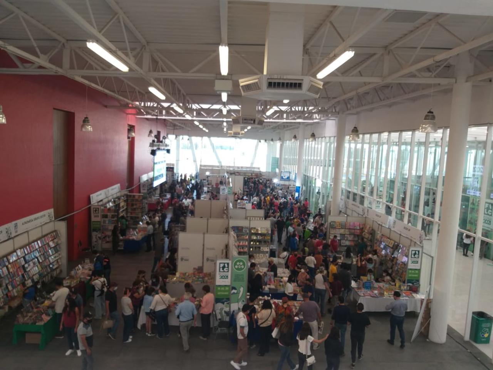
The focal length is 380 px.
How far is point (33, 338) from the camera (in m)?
7.270
